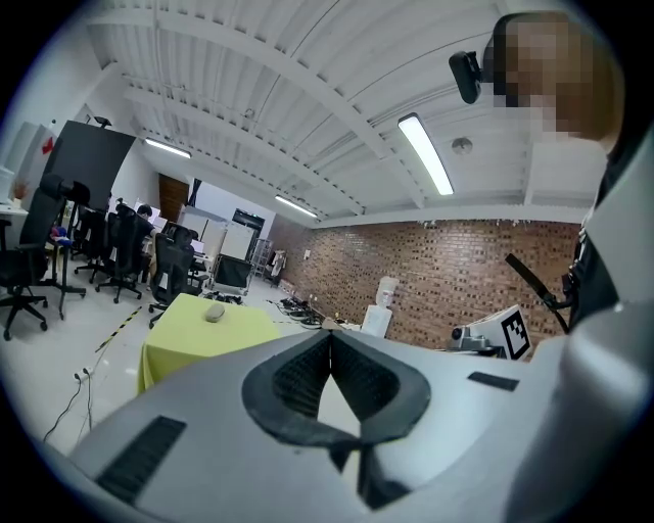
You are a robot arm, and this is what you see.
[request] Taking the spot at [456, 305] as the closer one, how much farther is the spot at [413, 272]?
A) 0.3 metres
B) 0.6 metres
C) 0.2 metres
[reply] B) 0.6 metres
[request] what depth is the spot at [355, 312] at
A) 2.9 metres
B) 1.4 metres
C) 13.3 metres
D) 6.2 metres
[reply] A) 2.9 metres
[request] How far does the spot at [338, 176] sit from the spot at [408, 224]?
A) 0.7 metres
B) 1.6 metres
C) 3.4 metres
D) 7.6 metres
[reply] B) 1.6 metres
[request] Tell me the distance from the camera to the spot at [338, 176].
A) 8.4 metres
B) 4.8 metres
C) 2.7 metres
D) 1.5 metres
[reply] C) 2.7 metres
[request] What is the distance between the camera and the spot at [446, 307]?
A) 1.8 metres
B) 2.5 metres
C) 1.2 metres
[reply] A) 1.8 metres
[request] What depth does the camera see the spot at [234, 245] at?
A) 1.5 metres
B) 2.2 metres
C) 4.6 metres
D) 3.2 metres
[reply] C) 4.6 metres
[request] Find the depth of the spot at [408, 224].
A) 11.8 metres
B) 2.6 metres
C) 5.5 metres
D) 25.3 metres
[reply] B) 2.6 metres
